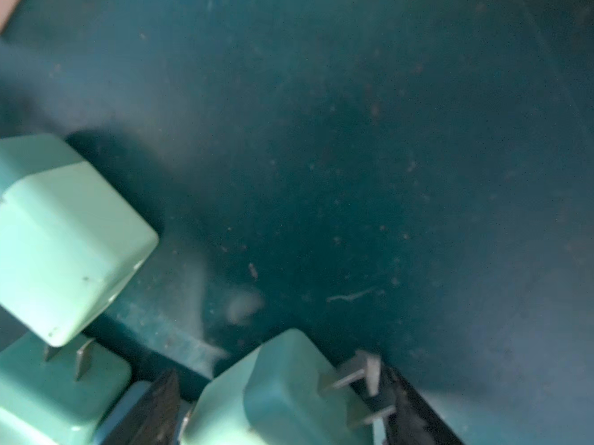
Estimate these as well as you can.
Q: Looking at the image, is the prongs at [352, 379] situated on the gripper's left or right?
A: Right
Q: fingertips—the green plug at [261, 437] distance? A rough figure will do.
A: Around 2 centimetres
